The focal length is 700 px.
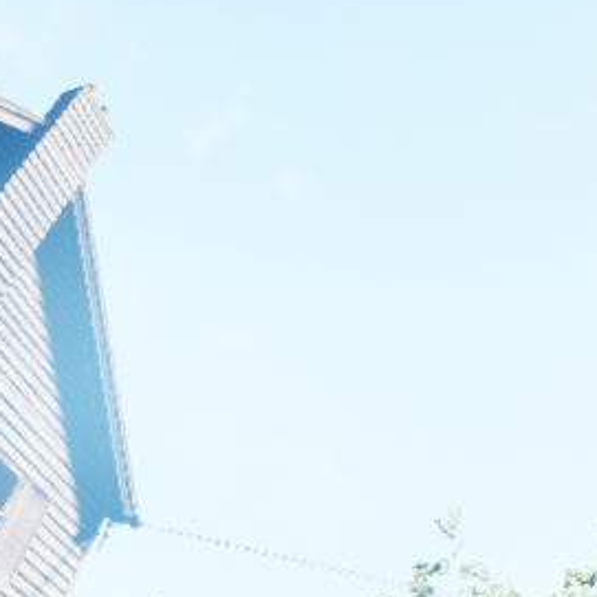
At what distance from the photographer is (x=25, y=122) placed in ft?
38.0

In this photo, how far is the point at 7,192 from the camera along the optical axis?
10.7 meters

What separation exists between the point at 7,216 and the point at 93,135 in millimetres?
2961

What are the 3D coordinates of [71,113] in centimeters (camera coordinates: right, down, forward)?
(-406, -317, 1245)

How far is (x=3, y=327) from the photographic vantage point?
35.7 feet

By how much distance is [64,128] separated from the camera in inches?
481

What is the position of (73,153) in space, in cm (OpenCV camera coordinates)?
(-401, -248, 1233)

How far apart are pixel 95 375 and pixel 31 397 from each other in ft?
5.32

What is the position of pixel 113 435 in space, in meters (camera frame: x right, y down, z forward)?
(-3.46, 2.55, 12.42)

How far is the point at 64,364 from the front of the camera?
12.1 metres

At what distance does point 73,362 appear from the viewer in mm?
12331

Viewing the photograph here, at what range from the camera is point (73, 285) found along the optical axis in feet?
41.5

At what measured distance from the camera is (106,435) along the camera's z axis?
41.6ft

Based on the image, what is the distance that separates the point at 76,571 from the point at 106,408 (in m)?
2.95

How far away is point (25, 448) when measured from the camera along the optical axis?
1089 centimetres
